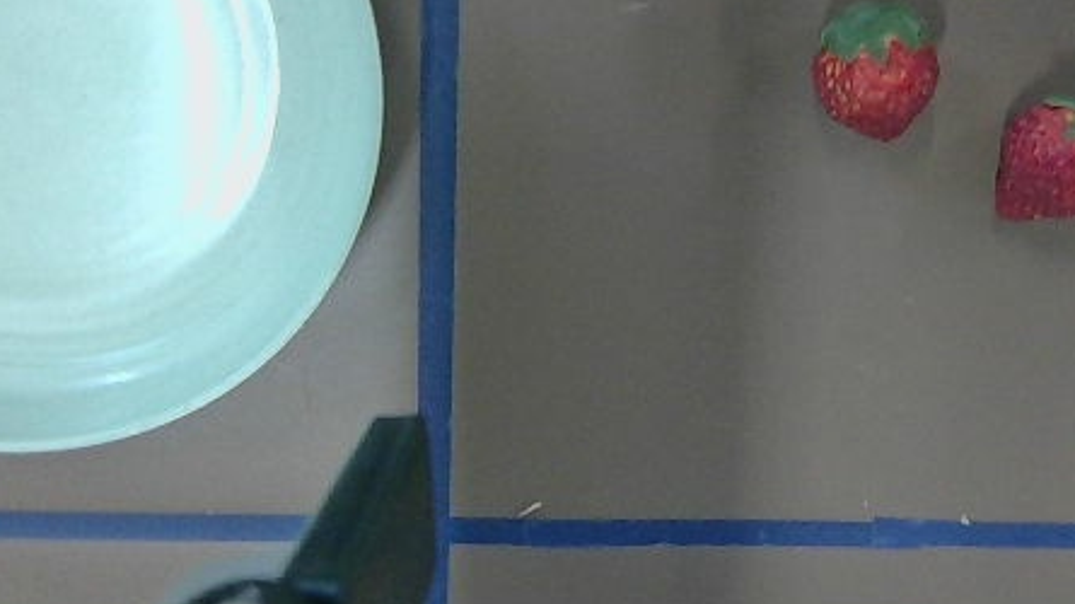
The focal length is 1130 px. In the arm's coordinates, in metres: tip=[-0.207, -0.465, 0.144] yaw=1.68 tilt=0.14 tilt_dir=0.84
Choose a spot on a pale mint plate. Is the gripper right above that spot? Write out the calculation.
Pale mint plate: at (138, 68)
Going straight down, the gripper lands at: (683, 133)
Offset right in the image ≈ -0.138 m
Offset up in the image ≈ 0.025 m
Image right, in the arm's axes = (cos(yaw), sin(yaw)) = (cos(1.68), sin(1.68)) = (-0.109, 0.994)
Image up, in the arm's axes = (-sin(yaw), cos(yaw)) = (-0.994, -0.109)
Move = offset right × image right + offset up × image up = -0.138 × (-0.109, 0.994) + 0.025 × (-0.994, -0.109) = (-0.010, -0.140) m
Goal = tip + move = (-0.207, -0.465) + (-0.010, -0.140) = (-0.217, -0.605) m
Distance to move = √((-0.010)² + (-0.140)²) = 0.140 m
Lined up (within 0.02 m)? 0.140 ≥ 0.02, so no
